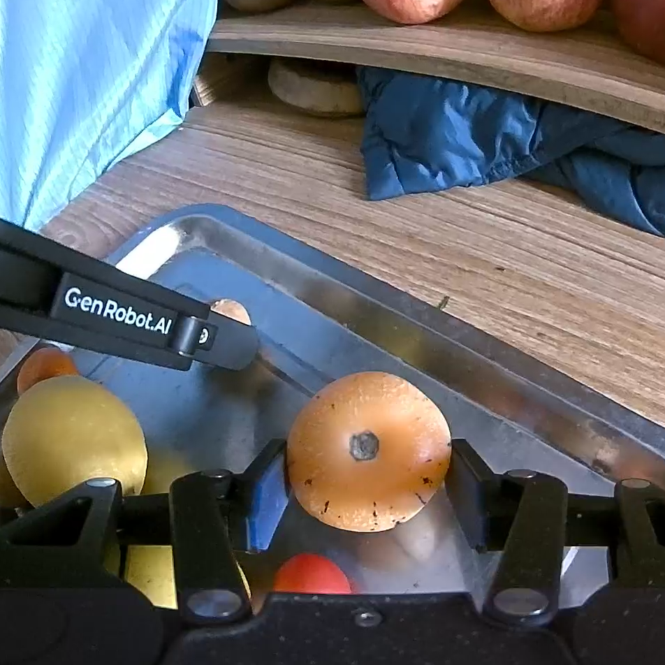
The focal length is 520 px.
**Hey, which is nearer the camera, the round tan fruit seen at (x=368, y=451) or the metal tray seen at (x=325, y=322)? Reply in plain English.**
The round tan fruit is nearer.

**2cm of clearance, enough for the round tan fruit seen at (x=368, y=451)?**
no

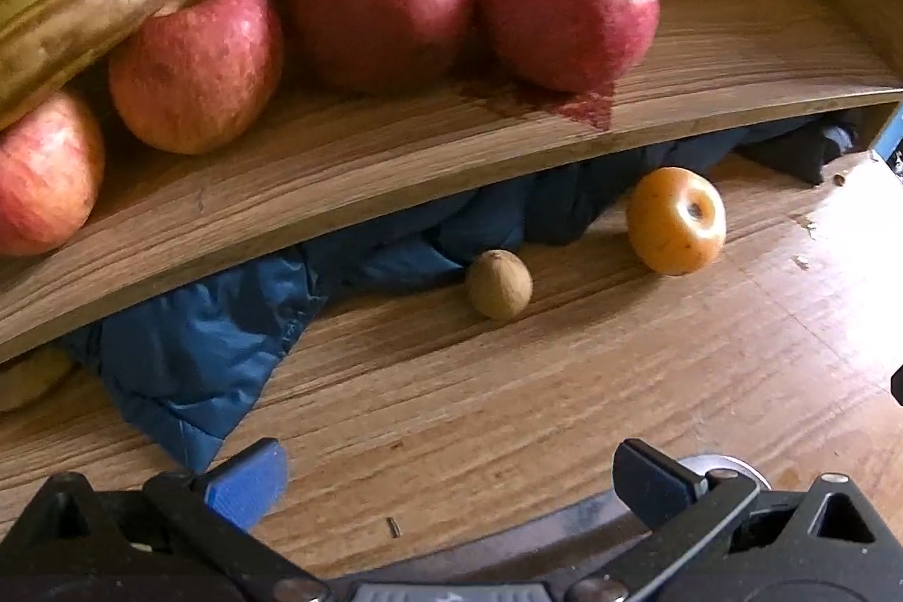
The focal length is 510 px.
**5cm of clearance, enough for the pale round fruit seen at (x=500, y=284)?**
yes

